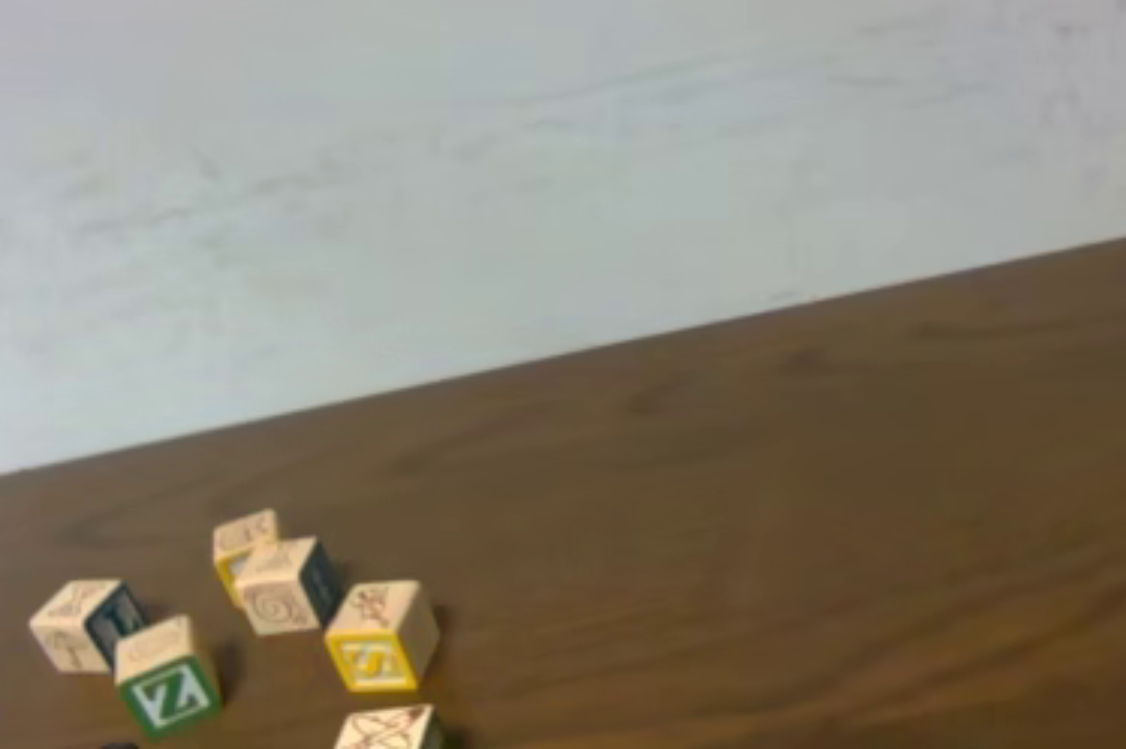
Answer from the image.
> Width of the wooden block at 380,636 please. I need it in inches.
around 1.7 in
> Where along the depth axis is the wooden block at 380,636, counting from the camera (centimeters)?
around 36.7 cm
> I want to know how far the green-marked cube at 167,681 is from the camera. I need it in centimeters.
around 36.9 cm
